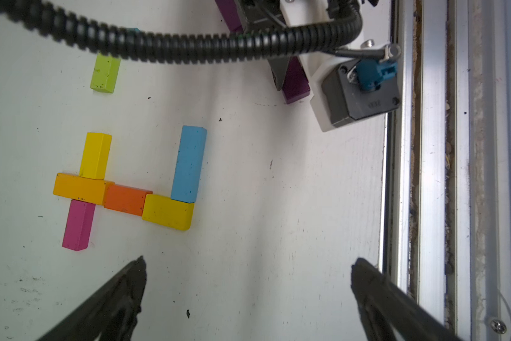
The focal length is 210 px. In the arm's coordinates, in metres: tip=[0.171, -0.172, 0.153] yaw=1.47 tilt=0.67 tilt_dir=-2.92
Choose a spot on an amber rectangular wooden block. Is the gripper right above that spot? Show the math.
Amber rectangular wooden block: at (80, 187)
Spot straight below the gripper: (281, 219)
Gap right in the image ~ -0.272 m
Gap up in the image ~ 0.036 m
Image right, in the arm's axes = (cos(yaw), sin(yaw)) = (cos(1.47), sin(1.47)) = (0.101, 0.995)
Image up, in the arm's axes = (-sin(yaw), cos(yaw)) = (-0.995, 0.101)
Move = gap right * image right + gap up * image up = -0.272 * (0.101, 0.995) + 0.036 * (-0.995, 0.101) = (-0.063, -0.267) m
Goal = tip + move = (0.171, -0.172) + (-0.063, -0.267) = (0.108, -0.439) m
Distance to move = sqrt((-0.063)**2 + (-0.267)**2) = 0.274 m
Lined up (within 0.02 m)? 0.274 >= 0.02, so no
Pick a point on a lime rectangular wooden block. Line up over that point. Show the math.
Lime rectangular wooden block: at (105, 73)
Spot straight below the gripper: (281, 219)
Gap right in the image ~ -0.247 m
Gap up in the image ~ 0.189 m
Image right, in the arm's axes = (cos(yaw), sin(yaw)) = (cos(1.47), sin(1.47)) = (0.101, 0.995)
Image up, in the arm's axes = (-sin(yaw), cos(yaw)) = (-0.995, 0.101)
Move = gap right * image right + gap up * image up = -0.247 * (0.101, 0.995) + 0.189 * (-0.995, 0.101) = (-0.213, -0.227) m
Goal = tip + move = (0.171, -0.172) + (-0.213, -0.227) = (-0.042, -0.399) m
Distance to move = sqrt((-0.213)**2 + (-0.227)**2) = 0.311 m
Lined up before the move (within 0.02 m)? 0.311 >= 0.02, so no
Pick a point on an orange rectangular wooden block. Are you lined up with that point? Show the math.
Orange rectangular wooden block: at (127, 200)
Spot straight below the gripper: (281, 219)
Gap right in the image ~ -0.194 m
Gap up in the image ~ 0.021 m
Image right, in the arm's axes = (cos(yaw), sin(yaw)) = (cos(1.47), sin(1.47)) = (0.101, 0.995)
Image up, in the arm's axes = (-sin(yaw), cos(yaw)) = (-0.995, 0.101)
Move = gap right * image right + gap up * image up = -0.194 * (0.101, 0.995) + 0.021 * (-0.995, 0.101) = (-0.040, -0.191) m
Goal = tip + move = (0.171, -0.172) + (-0.040, -0.191) = (0.131, -0.363) m
Distance to move = sqrt((-0.040)**2 + (-0.191)**2) = 0.195 m
Lined up (within 0.02 m)? 0.195 >= 0.02, so no
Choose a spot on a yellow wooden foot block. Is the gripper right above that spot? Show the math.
Yellow wooden foot block: at (168, 211)
Spot straight below the gripper: (281, 219)
Gap right in the image ~ -0.133 m
Gap up in the image ~ 0.008 m
Image right, in the arm's axes = (cos(yaw), sin(yaw)) = (cos(1.47), sin(1.47)) = (0.101, 0.995)
Image up, in the arm's axes = (-sin(yaw), cos(yaw)) = (-0.995, 0.101)
Move = gap right * image right + gap up * image up = -0.133 * (0.101, 0.995) + 0.008 * (-0.995, 0.101) = (-0.021, -0.132) m
Goal = tip + move = (0.171, -0.172) + (-0.021, -0.132) = (0.150, -0.304) m
Distance to move = sqrt((-0.021)**2 + (-0.132)**2) = 0.134 m
Lined up (within 0.02 m)? 0.134 >= 0.02, so no
